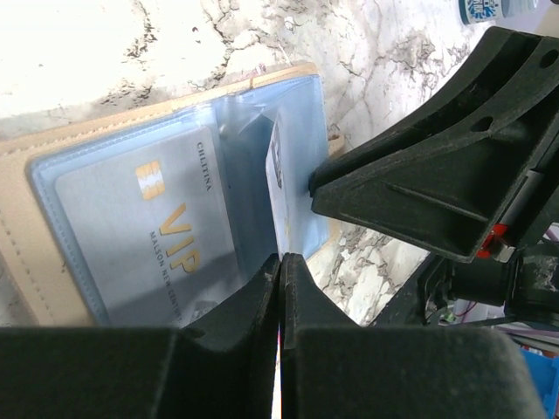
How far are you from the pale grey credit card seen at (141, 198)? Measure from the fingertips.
Roughly 5.7 centimeters.
